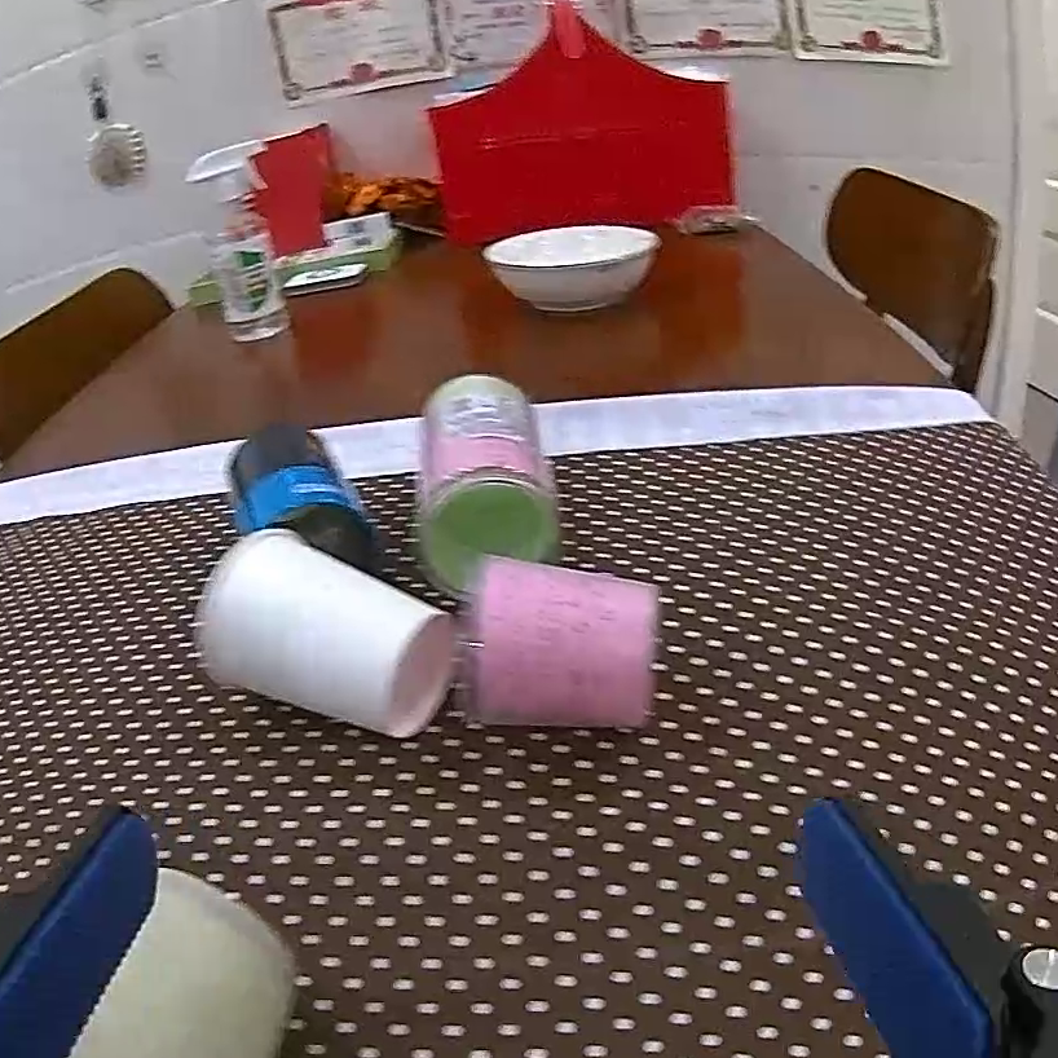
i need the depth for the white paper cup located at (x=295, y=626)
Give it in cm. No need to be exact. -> 31 cm
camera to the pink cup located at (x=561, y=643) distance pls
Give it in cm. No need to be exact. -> 29 cm
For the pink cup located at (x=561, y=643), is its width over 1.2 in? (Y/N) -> Y
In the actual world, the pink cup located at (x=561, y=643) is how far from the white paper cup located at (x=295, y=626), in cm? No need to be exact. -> 11 cm
